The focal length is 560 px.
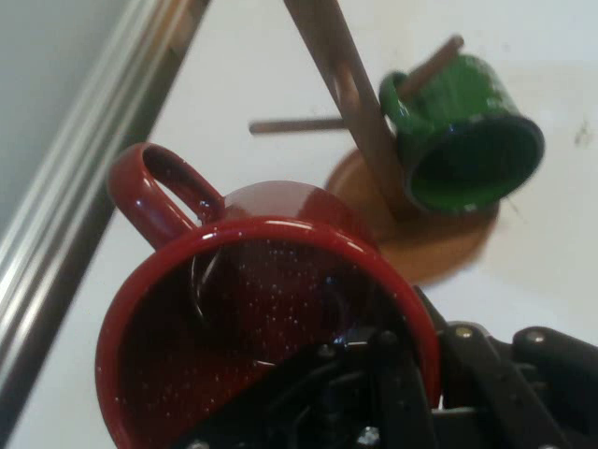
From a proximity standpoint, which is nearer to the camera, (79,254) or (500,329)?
(500,329)

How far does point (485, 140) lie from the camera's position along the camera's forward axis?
15.17 inches

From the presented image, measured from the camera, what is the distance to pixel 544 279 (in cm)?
41.4

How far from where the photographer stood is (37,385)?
1.745ft

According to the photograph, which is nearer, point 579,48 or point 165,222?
point 165,222

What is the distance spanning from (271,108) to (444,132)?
0.282 m

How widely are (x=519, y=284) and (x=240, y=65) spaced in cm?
38.7

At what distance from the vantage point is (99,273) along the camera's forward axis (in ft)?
1.871

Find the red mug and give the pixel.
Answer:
[263, 319]

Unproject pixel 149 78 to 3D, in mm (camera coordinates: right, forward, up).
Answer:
(-198, 748, 192)

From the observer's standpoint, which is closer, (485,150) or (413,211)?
(485,150)

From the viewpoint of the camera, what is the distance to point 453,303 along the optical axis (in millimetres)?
429

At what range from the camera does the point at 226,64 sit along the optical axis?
2.120ft

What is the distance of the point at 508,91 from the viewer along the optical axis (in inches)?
19.54

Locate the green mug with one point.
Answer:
(467, 140)

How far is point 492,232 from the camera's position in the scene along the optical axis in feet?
1.448

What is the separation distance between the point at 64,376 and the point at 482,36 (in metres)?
0.501

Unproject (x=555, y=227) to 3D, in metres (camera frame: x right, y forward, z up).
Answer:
(0.192, 0.428, -0.003)

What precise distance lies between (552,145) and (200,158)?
13.24 inches
